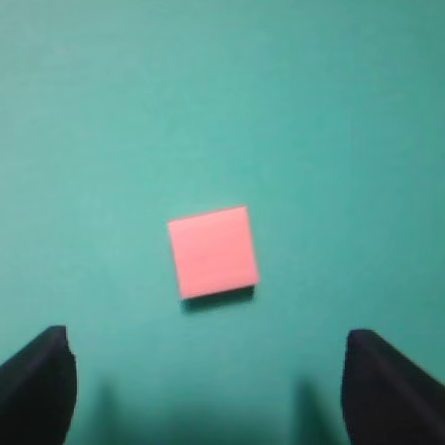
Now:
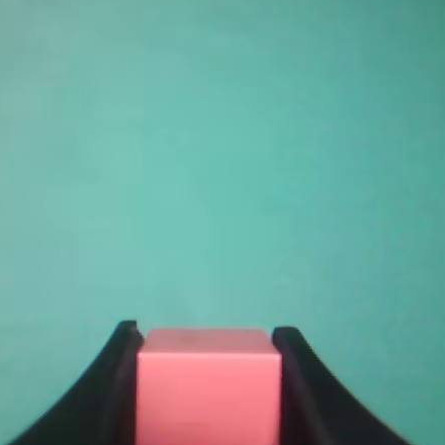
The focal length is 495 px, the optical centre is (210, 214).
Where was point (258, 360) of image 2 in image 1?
moved
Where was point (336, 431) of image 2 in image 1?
on the gripper
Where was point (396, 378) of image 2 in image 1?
[315, 295]
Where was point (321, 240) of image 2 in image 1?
[216, 158]
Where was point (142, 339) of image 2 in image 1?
on the gripper
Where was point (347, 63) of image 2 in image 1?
out of view
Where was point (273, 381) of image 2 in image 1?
moved
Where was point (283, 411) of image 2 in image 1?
on the gripper
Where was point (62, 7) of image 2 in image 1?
out of view
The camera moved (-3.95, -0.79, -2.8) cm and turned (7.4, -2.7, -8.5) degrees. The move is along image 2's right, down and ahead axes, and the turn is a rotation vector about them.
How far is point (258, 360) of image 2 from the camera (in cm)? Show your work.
In image 1: it moved, so can't triangulate
Depth ≈ 9.6 cm
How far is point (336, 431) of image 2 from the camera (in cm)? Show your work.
In image 1: it moves with the camera, so can't triangulate
Depth ≈ 7.5 cm
